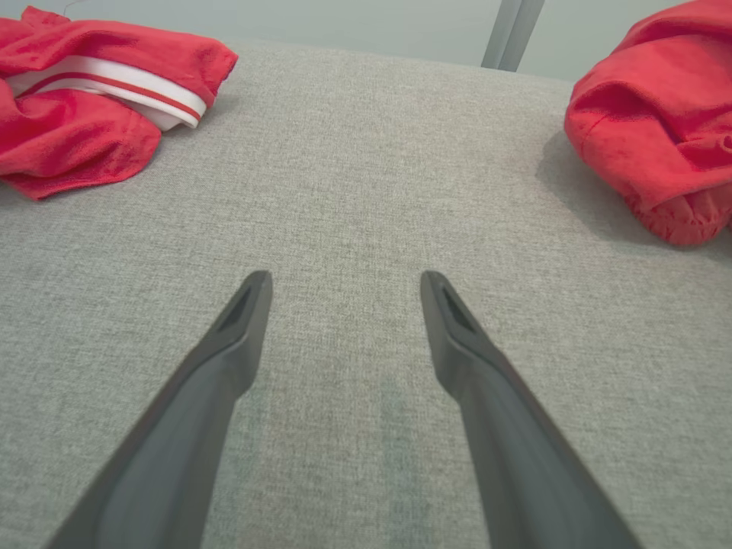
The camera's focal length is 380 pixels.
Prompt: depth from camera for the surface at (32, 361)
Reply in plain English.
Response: About 123 mm from the camera.

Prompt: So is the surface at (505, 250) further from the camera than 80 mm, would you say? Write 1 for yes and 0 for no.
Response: 1

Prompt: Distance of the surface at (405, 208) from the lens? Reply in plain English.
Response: Roughly 193 mm.

